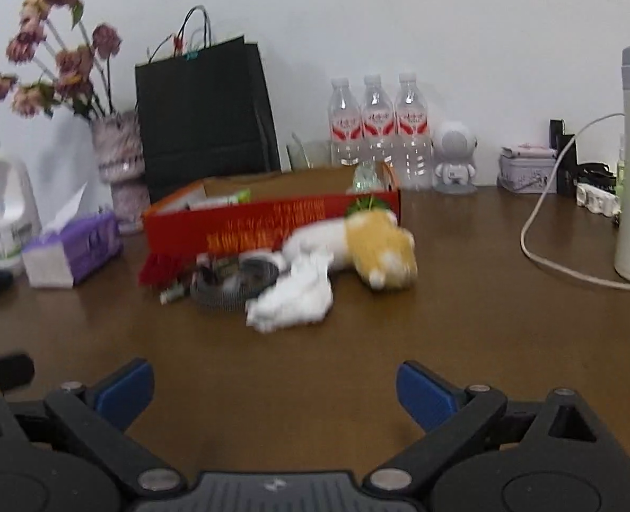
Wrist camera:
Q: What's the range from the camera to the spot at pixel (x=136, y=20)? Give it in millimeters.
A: 719
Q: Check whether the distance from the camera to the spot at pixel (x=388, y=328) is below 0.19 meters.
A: no
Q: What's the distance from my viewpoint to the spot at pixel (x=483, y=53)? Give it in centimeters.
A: 64.0
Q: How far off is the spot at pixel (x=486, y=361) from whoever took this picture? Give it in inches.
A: 9.7
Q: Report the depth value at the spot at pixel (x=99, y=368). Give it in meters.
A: 0.281
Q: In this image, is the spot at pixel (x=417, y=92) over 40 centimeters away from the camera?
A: yes
